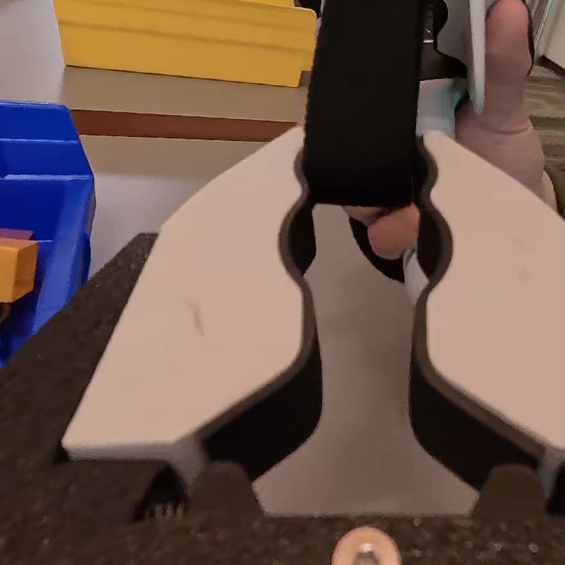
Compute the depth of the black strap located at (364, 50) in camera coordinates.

11.1 cm

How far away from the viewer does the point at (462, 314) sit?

7.7 cm

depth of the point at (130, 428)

7.2 cm

